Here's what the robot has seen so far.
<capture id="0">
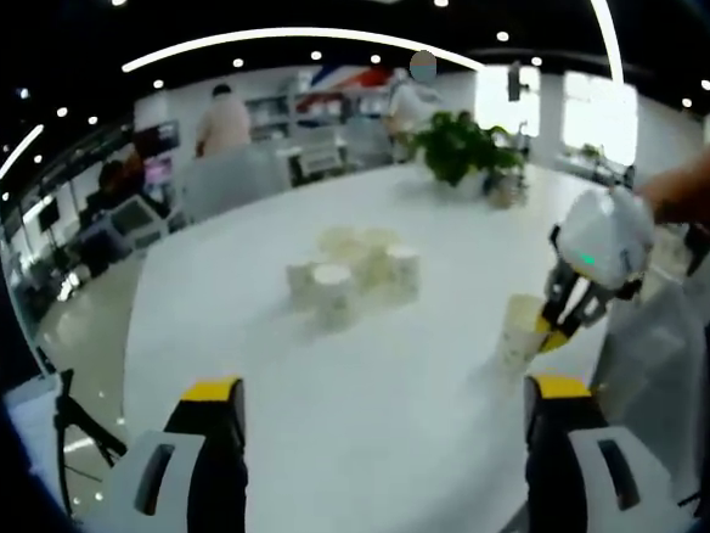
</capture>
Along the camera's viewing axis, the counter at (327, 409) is 0.27 m out.
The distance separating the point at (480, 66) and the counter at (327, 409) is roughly 6.51 m.
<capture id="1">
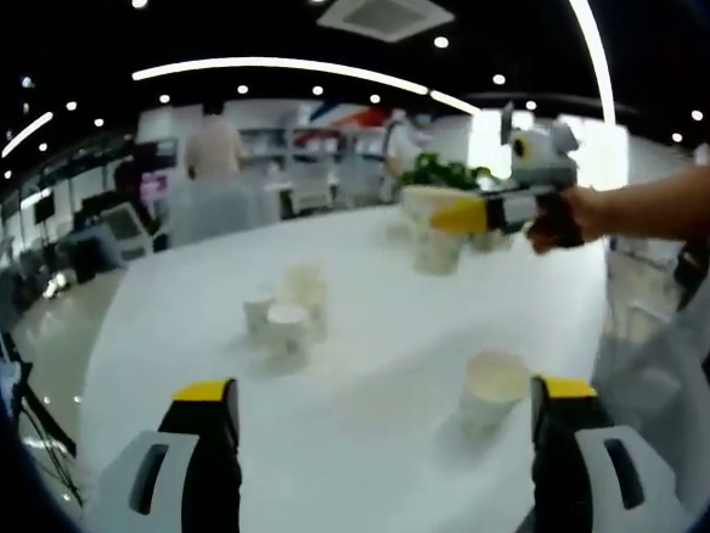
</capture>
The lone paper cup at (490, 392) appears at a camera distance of 0.19 m.
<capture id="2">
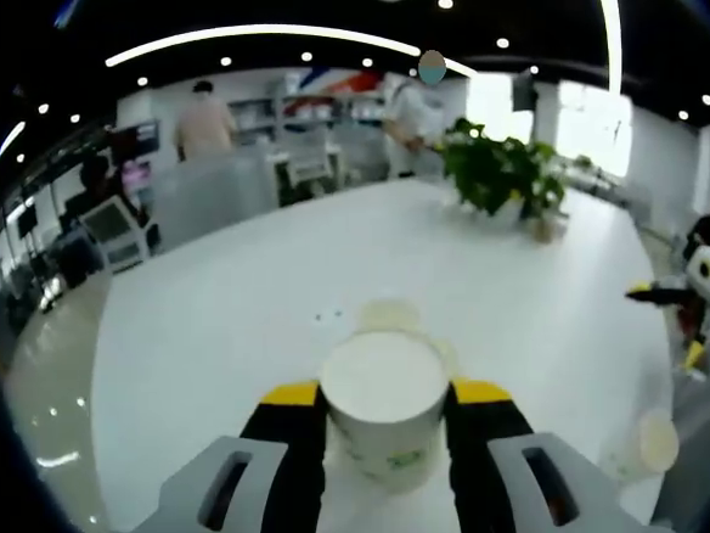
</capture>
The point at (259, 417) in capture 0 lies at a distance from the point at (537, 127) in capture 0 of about 5.88 m.
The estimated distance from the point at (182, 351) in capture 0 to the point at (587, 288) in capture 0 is 0.57 m.
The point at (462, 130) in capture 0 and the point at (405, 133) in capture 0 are 0.83 m apart.
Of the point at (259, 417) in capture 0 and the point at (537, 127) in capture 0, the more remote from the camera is the point at (537, 127) in capture 0.
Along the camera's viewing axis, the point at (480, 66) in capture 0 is 3.95 m out.
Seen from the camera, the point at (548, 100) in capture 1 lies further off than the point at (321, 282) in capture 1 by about 2.60 m.
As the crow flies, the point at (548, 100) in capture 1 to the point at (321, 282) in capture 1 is 5.40 m.
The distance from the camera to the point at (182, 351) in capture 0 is 0.36 m.
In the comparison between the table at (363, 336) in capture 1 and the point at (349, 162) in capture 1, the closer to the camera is the table at (363, 336) in capture 1.
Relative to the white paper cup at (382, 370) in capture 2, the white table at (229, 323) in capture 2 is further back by 0.31 m.
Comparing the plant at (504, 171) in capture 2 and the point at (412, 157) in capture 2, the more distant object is the point at (412, 157) in capture 2.
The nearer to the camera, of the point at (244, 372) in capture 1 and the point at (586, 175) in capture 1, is the point at (244, 372) in capture 1.
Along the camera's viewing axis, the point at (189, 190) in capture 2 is 0.72 m out.
